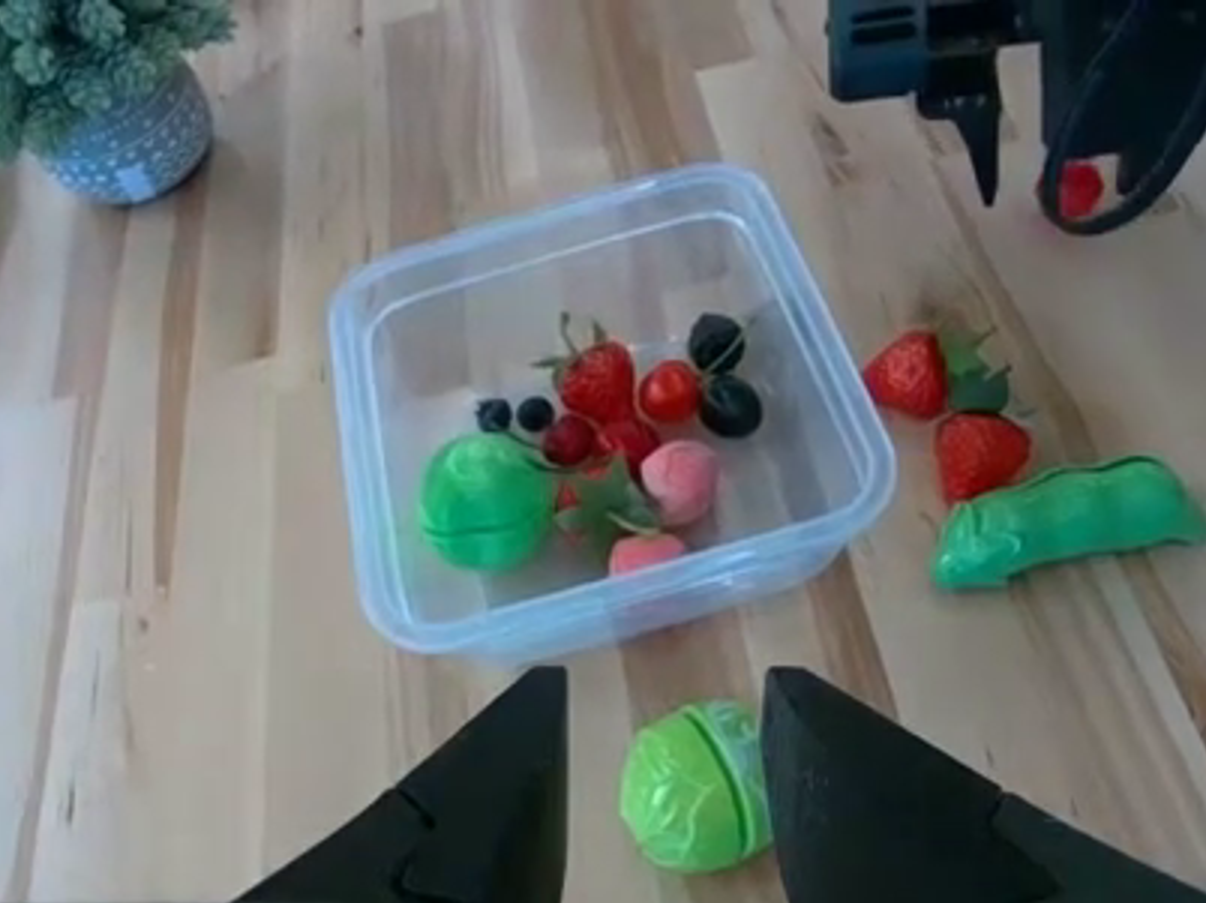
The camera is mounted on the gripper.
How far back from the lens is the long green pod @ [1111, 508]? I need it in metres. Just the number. 0.323
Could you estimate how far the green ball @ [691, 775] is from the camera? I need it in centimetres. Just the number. 29.1
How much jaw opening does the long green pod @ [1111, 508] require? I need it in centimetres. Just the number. 2.8
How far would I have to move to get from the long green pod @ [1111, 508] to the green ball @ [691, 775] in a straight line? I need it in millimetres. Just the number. 169
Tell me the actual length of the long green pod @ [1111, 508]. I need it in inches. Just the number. 3.3
